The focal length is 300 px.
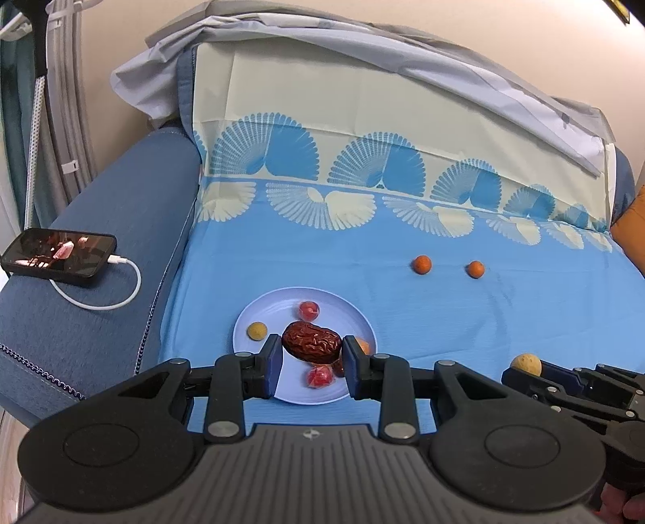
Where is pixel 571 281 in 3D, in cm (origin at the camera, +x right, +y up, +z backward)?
(72.5, -3.6, -61.1)

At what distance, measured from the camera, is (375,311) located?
19.32 inches

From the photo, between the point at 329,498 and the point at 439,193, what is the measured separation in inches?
34.24

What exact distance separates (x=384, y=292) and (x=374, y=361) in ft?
1.418

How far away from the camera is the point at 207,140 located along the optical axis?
0.631 m

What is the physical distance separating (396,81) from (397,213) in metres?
0.343

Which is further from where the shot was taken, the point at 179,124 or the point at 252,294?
the point at 179,124

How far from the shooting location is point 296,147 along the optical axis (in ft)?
2.229

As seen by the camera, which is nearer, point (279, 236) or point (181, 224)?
point (181, 224)

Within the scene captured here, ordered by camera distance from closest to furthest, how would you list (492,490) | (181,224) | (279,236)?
(492,490), (181,224), (279,236)

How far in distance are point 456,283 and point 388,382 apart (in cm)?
54.6

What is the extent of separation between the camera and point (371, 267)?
57.4 cm

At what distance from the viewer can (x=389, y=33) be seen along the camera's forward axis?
1.918ft

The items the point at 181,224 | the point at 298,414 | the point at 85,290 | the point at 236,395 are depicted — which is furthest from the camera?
the point at 181,224

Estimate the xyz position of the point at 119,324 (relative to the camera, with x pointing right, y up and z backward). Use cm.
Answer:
(-21.7, -6.1, -28.0)

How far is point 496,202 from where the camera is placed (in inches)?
32.26

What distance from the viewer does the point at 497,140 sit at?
71.2cm

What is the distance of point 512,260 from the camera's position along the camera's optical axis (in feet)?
2.116

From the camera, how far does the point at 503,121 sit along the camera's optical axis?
68.0 cm

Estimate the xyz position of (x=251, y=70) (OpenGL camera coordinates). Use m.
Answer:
(-0.144, 0.461, -0.575)

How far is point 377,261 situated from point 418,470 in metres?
0.556

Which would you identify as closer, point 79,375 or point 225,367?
point 225,367

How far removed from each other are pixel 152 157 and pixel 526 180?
1071mm
